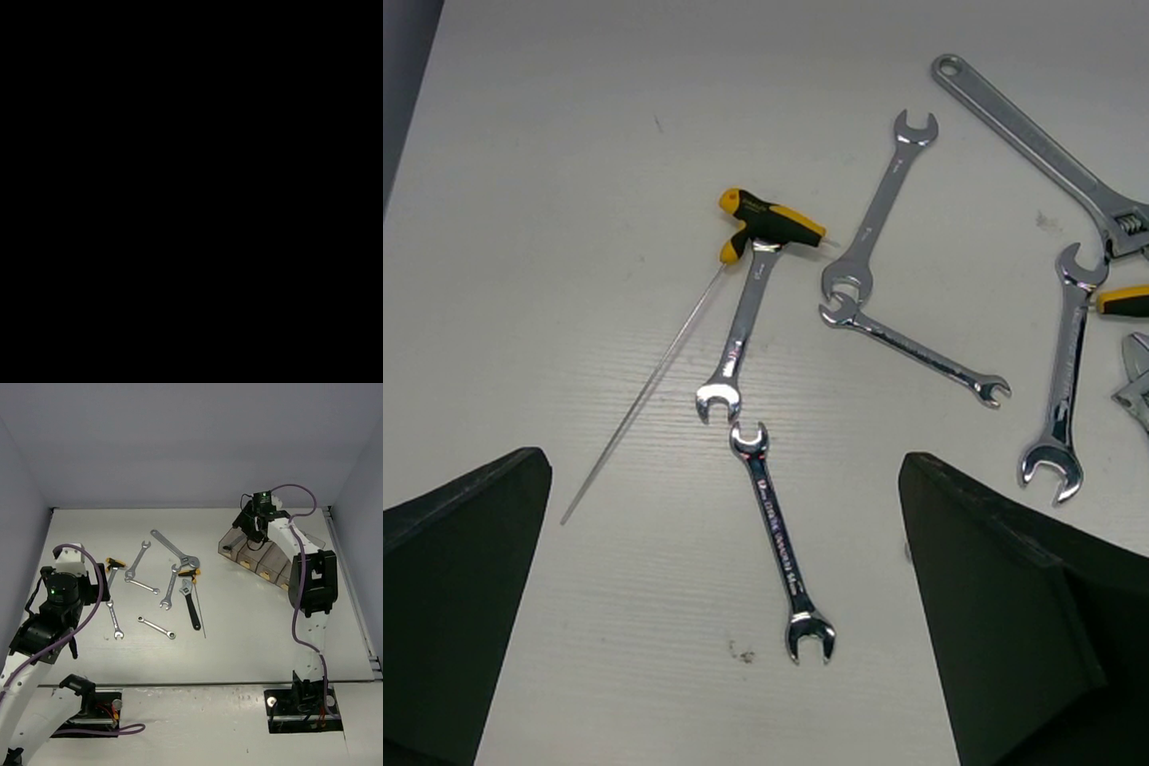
Of the short double-ended wrench at x=782, y=545 and the spot at x=632, y=229, the more distant from the viewpoint is the spot at x=632, y=229.
The Euclidean distance from the combo wrench at x=738, y=336 to the spot at x=918, y=488 measures 29 cm.
The camera is separated from the combo wrench at x=738, y=336 by 41 cm.
Comparing the spot at x=984, y=551 with the spot at x=519, y=681, the object at greater depth is the spot at x=519, y=681.
From the lens, the spot at x=918, y=488 is about 14 cm away.
